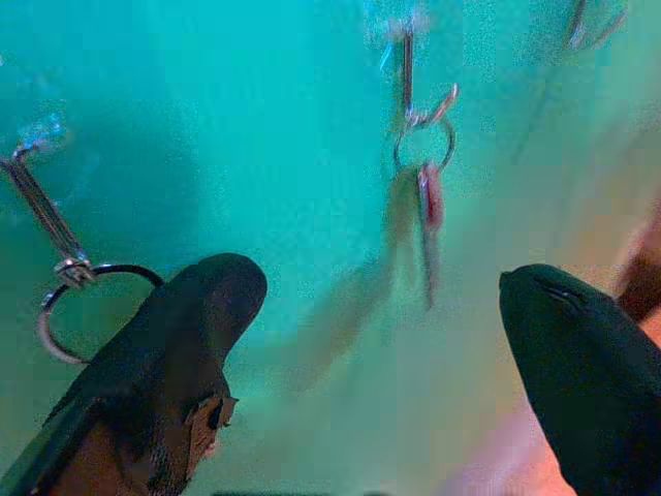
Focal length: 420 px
Measured from the camera, pixel (71, 278) is eight centimetres away.
The photo places pixel (163, 338) at a depth of seven centimetres.
Pixel (167, 383) appears at a camera distance of six centimetres.
Judging by eye, pixel (345, 396) is sixteen centimetres from the camera.
The estimated depth of pixel (383, 285) from the camera is fifteen centimetres.
The depth of pixel (205, 397) is eight centimetres.
The scene depth at pixel (151, 88) is eight centimetres.
